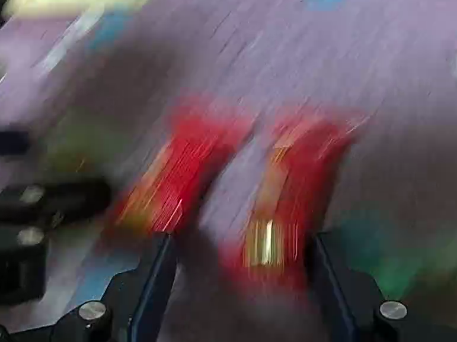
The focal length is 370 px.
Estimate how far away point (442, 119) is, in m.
0.13
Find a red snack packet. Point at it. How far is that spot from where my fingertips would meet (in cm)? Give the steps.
Where the fingertips would meet: at (245, 245), depth ~ 12.9 cm
Red snack packet: at (205, 139), depth ~ 14.0 cm
Ahead = object depth - fingertip depth = 14.0 - 12.9 = 1.1 cm
Right of the fingertips ~ -1.5 cm
Down from the fingertips ~ -3.9 cm
Total distance = sqrt(ahead**2 + right**2 + down**2) = sqrt(1.1**2 + (-1.5)**2 + (-3.9)**2) = 4.3 cm
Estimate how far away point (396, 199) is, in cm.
12.3
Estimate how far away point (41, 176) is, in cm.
17.2
